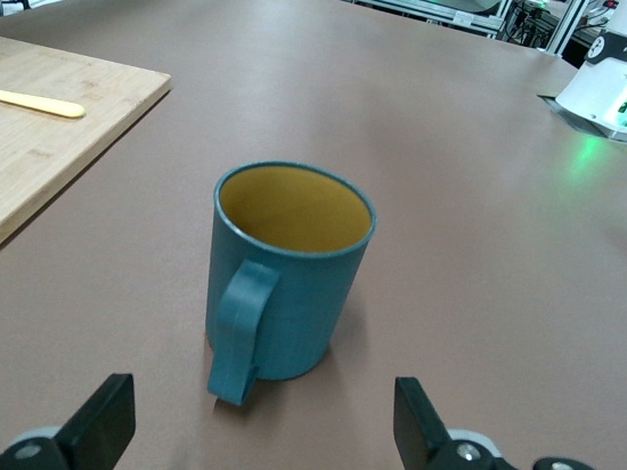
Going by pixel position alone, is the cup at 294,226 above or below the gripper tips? above
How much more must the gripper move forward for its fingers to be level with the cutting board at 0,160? 176 mm
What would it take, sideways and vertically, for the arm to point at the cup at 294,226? right by 10 mm, up by 47 mm
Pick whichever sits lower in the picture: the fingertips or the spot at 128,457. the spot at 128,457
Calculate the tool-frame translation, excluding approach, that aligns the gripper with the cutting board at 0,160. left by 213 mm, up by 90 mm
